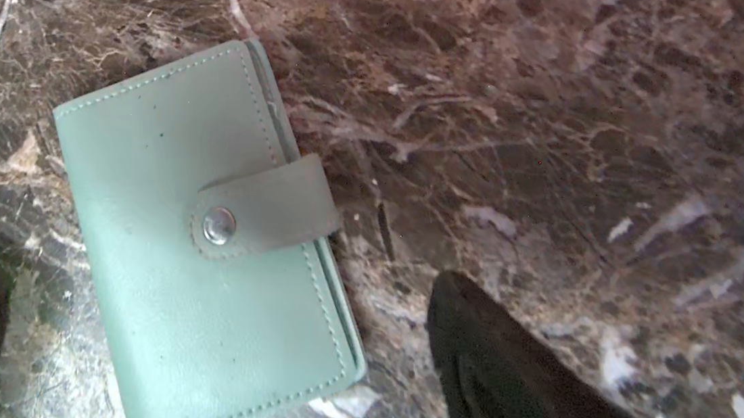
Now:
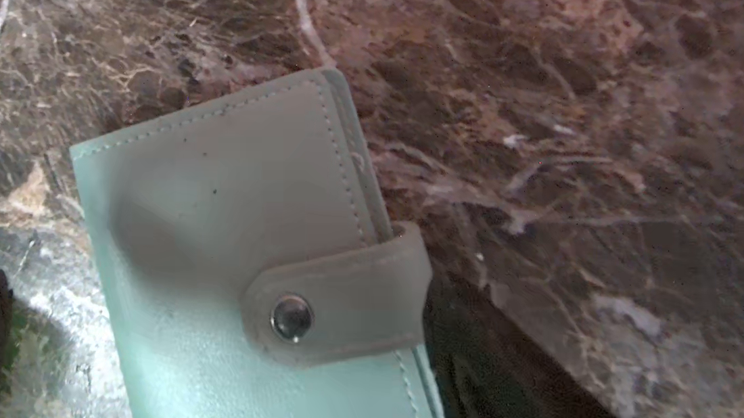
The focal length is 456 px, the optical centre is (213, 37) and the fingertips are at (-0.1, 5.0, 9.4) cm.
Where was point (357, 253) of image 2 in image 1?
[270, 172]
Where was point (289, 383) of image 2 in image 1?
[219, 277]
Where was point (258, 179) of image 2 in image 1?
[195, 123]
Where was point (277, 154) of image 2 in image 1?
[209, 104]
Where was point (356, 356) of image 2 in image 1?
[270, 250]
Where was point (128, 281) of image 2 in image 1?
[98, 206]
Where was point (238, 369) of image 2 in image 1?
[181, 269]
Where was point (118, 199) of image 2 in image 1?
[89, 144]
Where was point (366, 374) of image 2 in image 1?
[279, 263]
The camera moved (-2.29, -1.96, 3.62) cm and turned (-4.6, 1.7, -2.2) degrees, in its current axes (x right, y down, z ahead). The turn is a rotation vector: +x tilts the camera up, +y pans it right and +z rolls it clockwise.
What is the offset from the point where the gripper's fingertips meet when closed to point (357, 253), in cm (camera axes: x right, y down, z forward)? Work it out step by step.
In image 1: (270, 172)
Lens distortion: small
Without the rotation = (270, 172) rotated by (4.6, -1.7, 2.2) degrees = (251, 134)
Shift in y = 134 - 253 = -119 px
Pixels from centre = 134 - 37 = 97 px
Depth = (focal length * move down - pixels from centre * move ahead) / shift = (456 * (-1.96) - 97 * 3.62) / (-119) = (-893.76 - 351.14) / (-119) = -1244.9 / (-119) = 10.5 cm
Right of the camera ~ 3.3 cm
Down from the camera ~ 4.6 cm
From the fingertips = (right, down, depth) - fingertips = (3.3, 4.6, 10.5) - (-0.1, 5.0, 9.4) = (3.4, -0.4, 1.1) cm
Would the fingertips close on that exact spot? maybe
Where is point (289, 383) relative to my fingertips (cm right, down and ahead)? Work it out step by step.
In image 1: (219, 277)
Lens distortion: small
Without the rotation = (219, 277) rotated by (4.6, -1.7, 2.2) degrees = (197, 232)
Shift in y = 232 - 383 = -151 px
Pixels from centre = 232 - 37 = 195 px
Depth = (focal length * move down - pixels from centre * move ahead) / shift = (456 * (-1.96) - 195 * 3.62) / (-151) = (-893.76 - 705.9) / (-151) = -1599.66 / (-151) = 10.6 cm
Right of the camera ~ 1.8 cm
Down from the camera ~ 7.5 cm
From the fingertips = (right, down, depth) - fingertips = (1.8, 7.5, 10.6) - (-0.1, 5.0, 9.4) = (1.9, 2.5, 1.2) cm
Would the fingertips close on that exact spot? no
